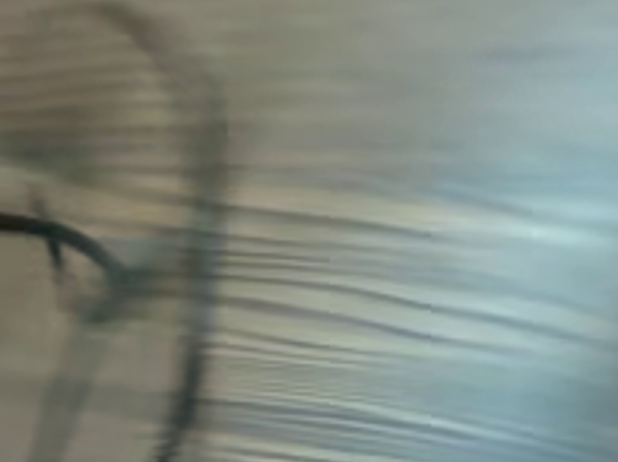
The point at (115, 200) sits 37.2 cm from the camera.
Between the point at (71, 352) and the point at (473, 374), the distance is 14.6 cm.
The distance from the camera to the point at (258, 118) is 35.1 cm.
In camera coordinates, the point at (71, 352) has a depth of 37.9 cm.
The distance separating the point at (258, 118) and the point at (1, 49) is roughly 10.5 cm.
